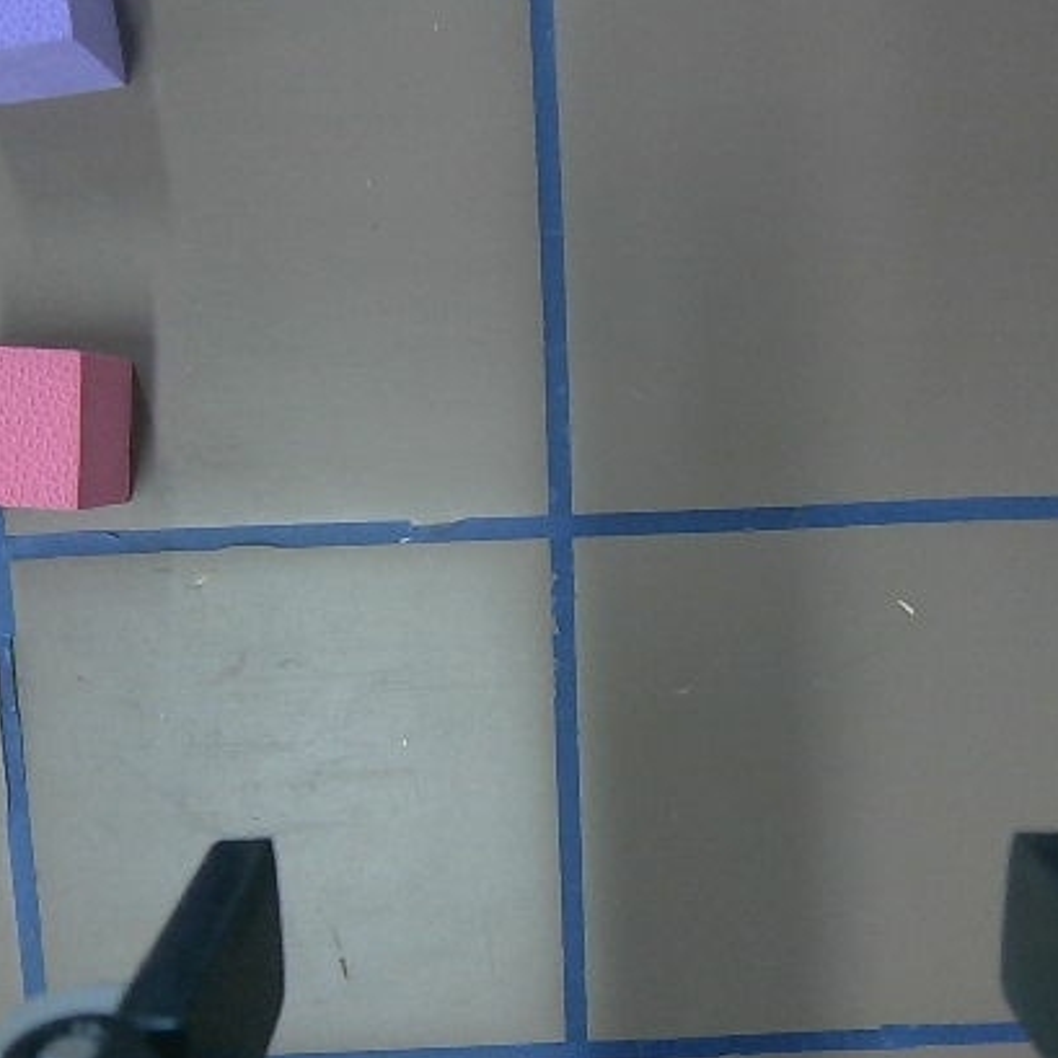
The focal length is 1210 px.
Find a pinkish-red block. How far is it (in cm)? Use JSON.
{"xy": [24, 428], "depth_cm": 44.8}
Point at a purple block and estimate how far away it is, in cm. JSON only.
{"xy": [1, 14], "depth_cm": 42.5}
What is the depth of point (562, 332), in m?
0.505
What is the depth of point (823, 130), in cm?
49.7
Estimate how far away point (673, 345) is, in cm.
50.7
